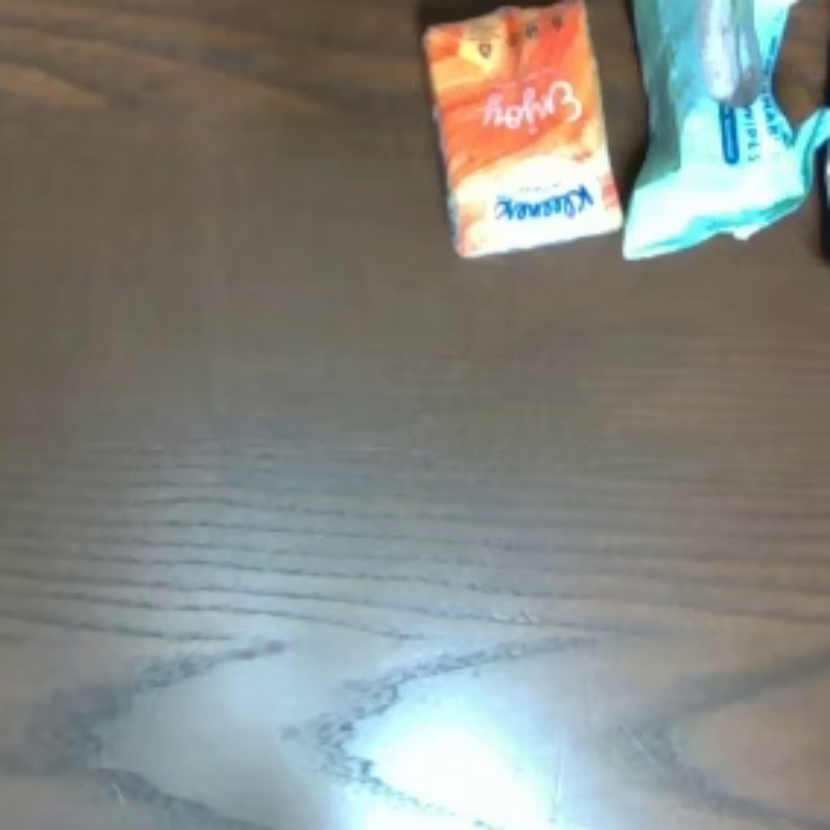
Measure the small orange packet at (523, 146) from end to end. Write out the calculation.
True size ≈ 7.5 cm
Edges: (500, 10), (540, 243)
Apparent size = √((540 - 500)² + (243 - 10)²) = 236 px
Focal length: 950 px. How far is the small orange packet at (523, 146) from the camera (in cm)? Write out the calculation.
Depth = focal length × true size / apparent size = 950 × 7.5 / 236 = 30.2 cm
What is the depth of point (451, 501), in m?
0.327
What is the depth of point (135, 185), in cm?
31.9
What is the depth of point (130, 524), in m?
0.322
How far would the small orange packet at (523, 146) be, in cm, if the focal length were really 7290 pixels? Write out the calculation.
Depth = focal length × true size / apparent size = 7290 × 7.5 / 236 = 231.7 cm
